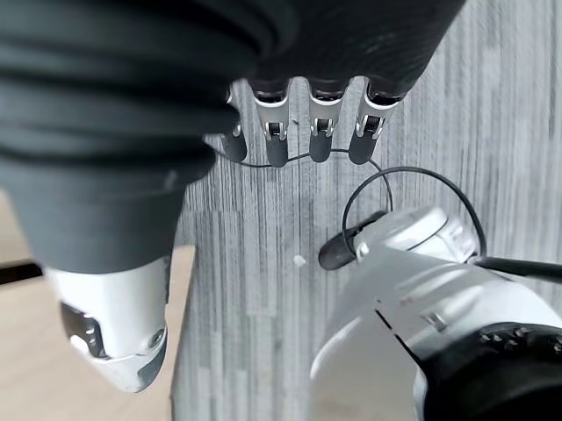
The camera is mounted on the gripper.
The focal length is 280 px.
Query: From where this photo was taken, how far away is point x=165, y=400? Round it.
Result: 27 inches
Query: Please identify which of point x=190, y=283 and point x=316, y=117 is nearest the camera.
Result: point x=316, y=117
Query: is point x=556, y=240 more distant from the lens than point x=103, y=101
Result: yes
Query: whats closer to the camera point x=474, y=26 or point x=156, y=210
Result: point x=156, y=210
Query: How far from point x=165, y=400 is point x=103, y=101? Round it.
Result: 33 inches
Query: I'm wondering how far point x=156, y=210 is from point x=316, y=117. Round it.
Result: 5 inches
